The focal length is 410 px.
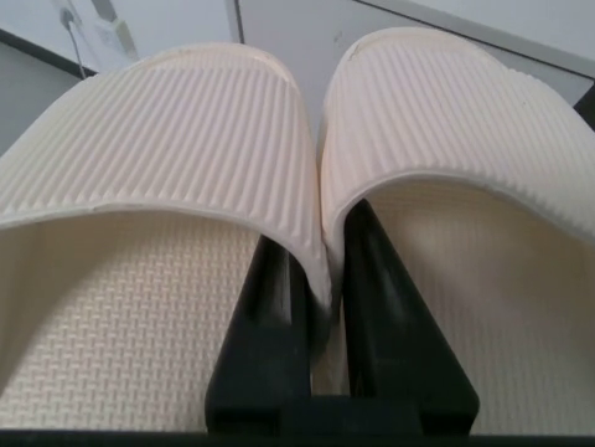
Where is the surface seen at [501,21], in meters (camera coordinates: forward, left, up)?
(0.284, -0.143, 0.141)

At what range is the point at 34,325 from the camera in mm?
120

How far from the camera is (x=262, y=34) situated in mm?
372

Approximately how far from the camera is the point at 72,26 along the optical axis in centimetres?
112.3

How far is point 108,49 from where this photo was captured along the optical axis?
111.9 centimetres

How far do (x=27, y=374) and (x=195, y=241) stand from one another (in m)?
0.058

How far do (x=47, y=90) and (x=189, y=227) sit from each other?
4.995 feet

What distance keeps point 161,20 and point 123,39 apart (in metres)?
0.171

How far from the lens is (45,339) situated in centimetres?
11.6

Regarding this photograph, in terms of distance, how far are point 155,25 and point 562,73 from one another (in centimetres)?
91.8

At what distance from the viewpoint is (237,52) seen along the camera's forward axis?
0.594ft

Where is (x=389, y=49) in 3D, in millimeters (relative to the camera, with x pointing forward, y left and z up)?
(159, -36, 69)

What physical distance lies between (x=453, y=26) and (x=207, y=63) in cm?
20.9

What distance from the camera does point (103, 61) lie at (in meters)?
1.185

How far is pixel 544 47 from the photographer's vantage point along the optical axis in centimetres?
27.5

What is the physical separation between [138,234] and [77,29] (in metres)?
1.273

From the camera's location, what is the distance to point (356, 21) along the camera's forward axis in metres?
0.321

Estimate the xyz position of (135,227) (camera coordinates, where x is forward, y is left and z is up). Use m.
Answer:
(0.125, 0.050, -0.001)
